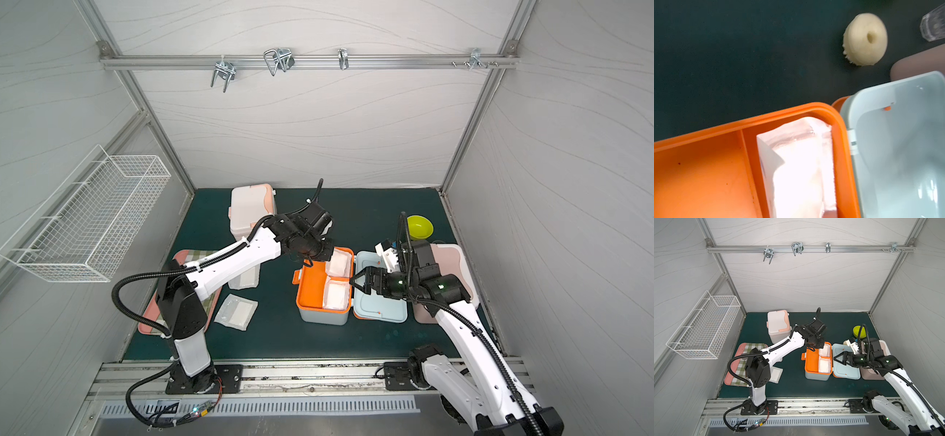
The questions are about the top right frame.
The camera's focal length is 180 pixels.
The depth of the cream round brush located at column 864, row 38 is 26.0 cm.
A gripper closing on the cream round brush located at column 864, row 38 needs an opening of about 6.7 cm.
